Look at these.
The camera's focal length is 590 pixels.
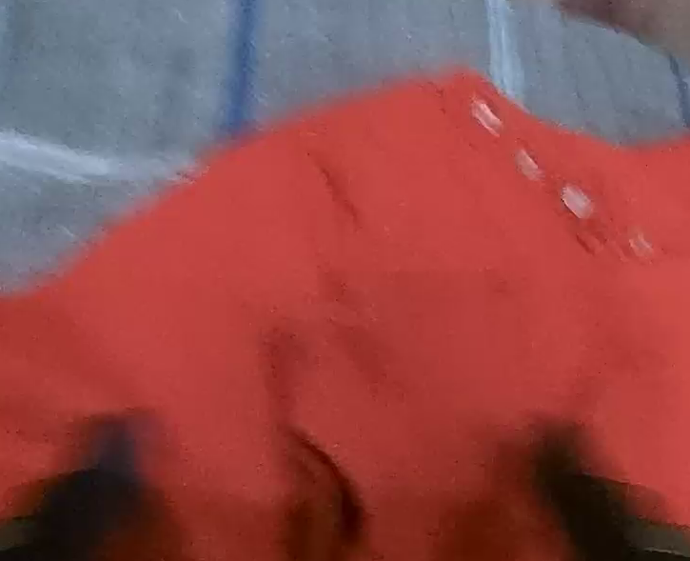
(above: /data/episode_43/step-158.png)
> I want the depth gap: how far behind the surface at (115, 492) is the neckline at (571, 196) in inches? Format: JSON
{"answer_in": 3.3}
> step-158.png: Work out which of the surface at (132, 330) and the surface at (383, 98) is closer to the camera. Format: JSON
{"answer": "surface at (132, 330)"}
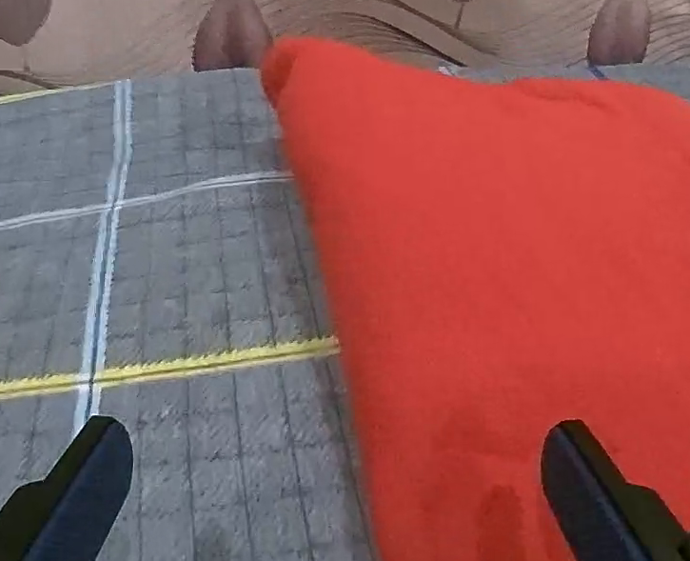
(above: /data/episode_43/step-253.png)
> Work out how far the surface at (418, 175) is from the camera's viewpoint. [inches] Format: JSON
{"answer_in": 7.5}
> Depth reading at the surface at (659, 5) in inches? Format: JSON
{"answer_in": 14.3}
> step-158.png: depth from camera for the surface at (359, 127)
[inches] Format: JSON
{"answer_in": 6.4}
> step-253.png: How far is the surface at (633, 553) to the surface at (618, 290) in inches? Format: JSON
{"answer_in": 4.6}
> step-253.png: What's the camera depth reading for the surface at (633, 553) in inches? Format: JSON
{"answer_in": 2.7}
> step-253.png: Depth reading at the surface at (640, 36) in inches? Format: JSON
{"answer_in": 15.0}
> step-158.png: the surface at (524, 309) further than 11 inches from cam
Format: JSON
{"answer": false}
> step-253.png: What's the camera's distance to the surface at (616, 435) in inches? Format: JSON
{"answer_in": 5.6}
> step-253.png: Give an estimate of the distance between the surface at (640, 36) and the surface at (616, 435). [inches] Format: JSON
{"answer_in": 14.3}
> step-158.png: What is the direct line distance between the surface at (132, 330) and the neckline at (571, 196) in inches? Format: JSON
{"answer_in": 5.1}
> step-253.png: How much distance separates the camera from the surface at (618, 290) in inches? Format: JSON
{"answer_in": 6.8}
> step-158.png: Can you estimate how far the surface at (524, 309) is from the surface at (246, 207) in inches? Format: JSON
{"answer_in": 2.9}
